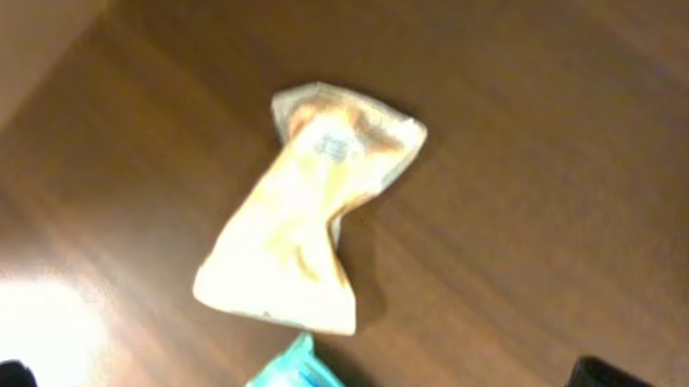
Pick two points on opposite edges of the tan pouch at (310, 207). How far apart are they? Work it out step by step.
Physical size ~ 21.8 cm
Opposite edges: (269, 319), (353, 92)
Apparent size = sqrt((353 - 269)**2 + (319 - 92)**2) = 242 px
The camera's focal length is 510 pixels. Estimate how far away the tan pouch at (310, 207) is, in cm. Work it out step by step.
Depth = focal length * physical size / apparent size = 510 * 21.8 / 242 = 45.9 cm
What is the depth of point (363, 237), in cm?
45.5
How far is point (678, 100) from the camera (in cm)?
42.8
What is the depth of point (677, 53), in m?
0.433
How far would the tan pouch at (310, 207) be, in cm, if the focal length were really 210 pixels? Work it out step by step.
Depth = focal length * physical size / apparent size = 210 * 21.8 / 242 = 18.9 cm
